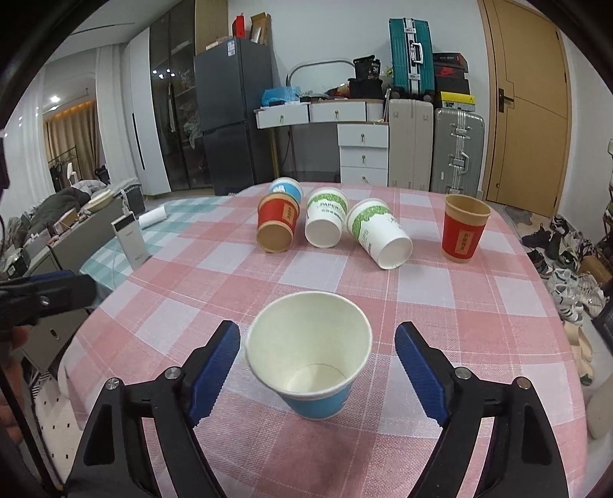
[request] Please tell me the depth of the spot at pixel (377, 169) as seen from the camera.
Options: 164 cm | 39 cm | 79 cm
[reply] 164 cm
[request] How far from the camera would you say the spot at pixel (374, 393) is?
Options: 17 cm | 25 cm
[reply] 17 cm
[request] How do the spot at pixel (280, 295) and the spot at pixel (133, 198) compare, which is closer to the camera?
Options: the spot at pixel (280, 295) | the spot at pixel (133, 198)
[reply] the spot at pixel (280, 295)
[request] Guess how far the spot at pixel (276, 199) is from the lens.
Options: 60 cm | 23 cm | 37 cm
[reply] 37 cm
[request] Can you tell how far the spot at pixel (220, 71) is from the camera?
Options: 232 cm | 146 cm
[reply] 146 cm
